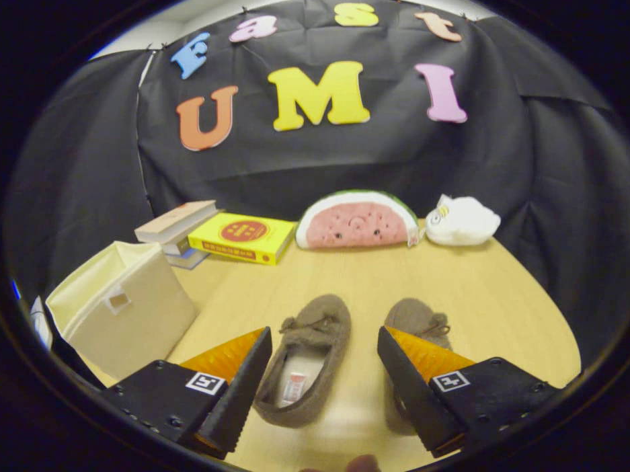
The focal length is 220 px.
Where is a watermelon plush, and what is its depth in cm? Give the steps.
Location: (359, 217)
Opposite edges: (301, 219), (416, 217)
Apparent size = √((416 − 301)² + (219 − 217)²) = 115 px
True size ≈ 27.4 cm
Depth = focal length × true size / apparent size = 220 × 27.4 / 115 = 52.4 cm
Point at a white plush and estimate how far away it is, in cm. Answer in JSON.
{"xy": [463, 222], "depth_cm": 43.2}
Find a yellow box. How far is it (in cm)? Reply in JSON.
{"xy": [242, 237], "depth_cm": 51.6}
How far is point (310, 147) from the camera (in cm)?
72.3
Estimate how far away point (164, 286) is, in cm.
26.5
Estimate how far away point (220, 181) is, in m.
0.808
